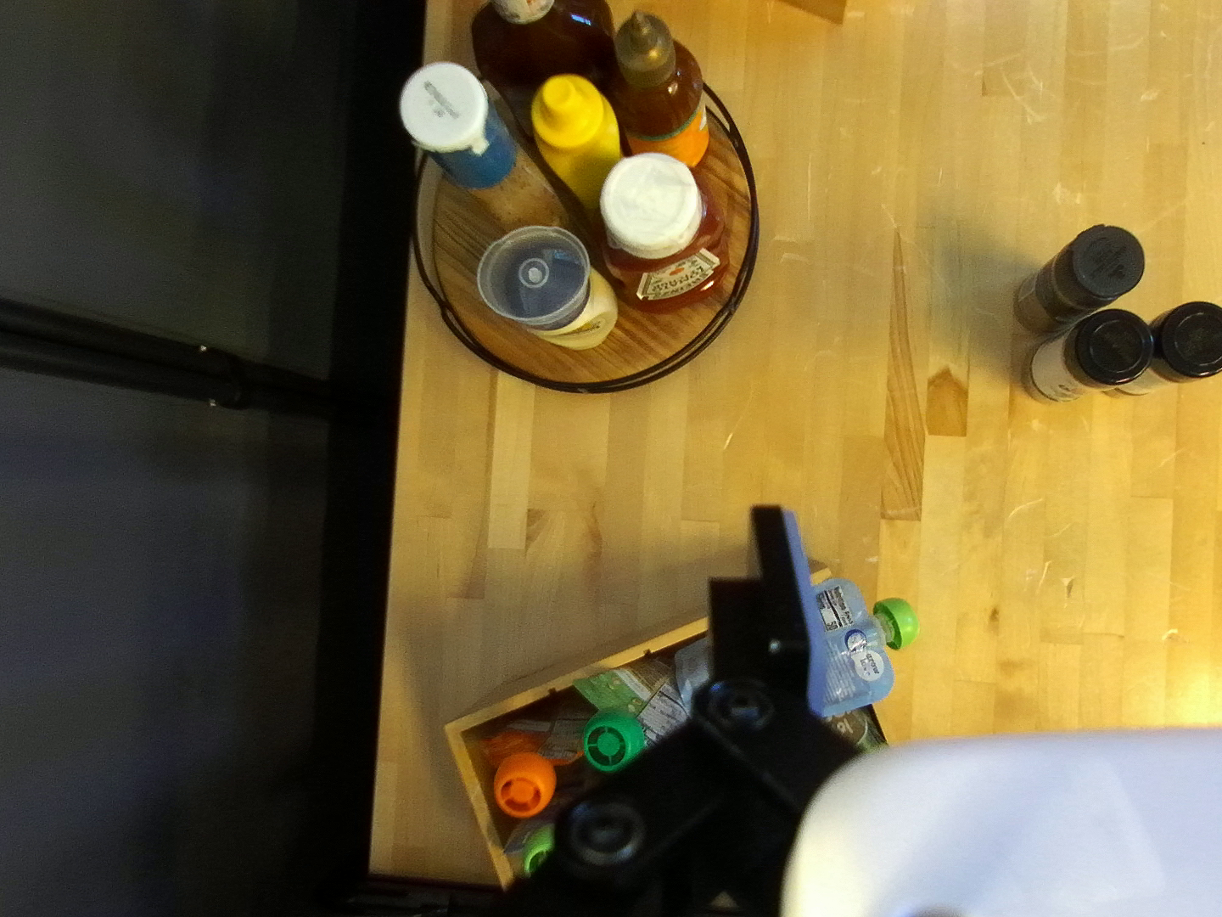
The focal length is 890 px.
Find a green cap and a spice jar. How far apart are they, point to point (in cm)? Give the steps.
Green cap: at (613, 734), depth ≈ 48.9 cm
Spice jar: at (1095, 355), depth ≈ 51.7 cm
Gap across the image ≈ 34.9 cm
Depth gap = 51.7 - 48.9 = 2.8 cm
Distance = √(gap across the image² + depth gap²) = √(34.9² + 2.8²) = 35.0 cm
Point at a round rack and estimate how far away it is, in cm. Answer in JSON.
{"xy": [653, 342], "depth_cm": 62.4}
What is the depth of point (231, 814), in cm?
73.0
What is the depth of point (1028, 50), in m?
0.63
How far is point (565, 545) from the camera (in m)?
0.65
